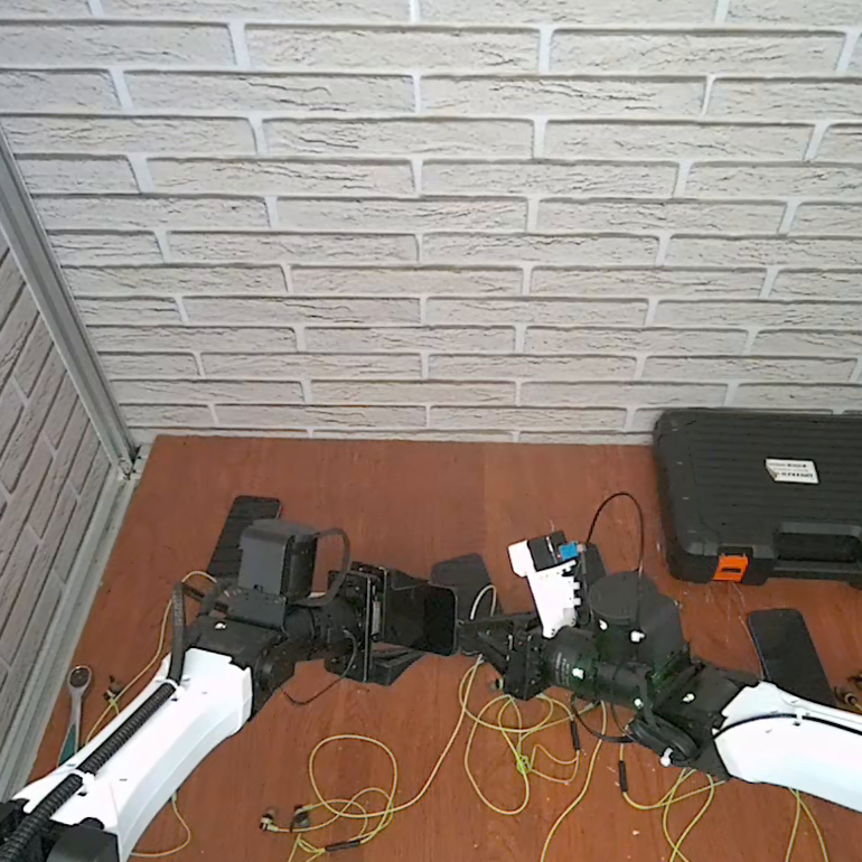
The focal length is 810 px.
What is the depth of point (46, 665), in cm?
105.7
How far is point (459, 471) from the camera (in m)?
1.226
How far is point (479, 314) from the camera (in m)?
1.093
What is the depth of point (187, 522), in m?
1.151
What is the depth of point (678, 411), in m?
1.201
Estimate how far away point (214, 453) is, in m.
1.238
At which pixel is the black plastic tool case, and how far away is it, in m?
(750, 497), 1.101 m
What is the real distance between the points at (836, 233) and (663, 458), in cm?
35.6
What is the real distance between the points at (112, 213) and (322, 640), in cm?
62.0
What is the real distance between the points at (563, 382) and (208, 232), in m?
0.514
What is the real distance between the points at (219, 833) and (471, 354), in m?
0.690
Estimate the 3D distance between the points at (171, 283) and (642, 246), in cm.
60.4
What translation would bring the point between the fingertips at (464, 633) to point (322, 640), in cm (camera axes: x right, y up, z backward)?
-12.5, 0.3, 8.4
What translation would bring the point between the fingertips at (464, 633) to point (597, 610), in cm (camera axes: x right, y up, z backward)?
10.9, 3.7, 15.7
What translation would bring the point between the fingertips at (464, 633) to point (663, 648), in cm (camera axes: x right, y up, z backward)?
16.0, 0.7, 16.5
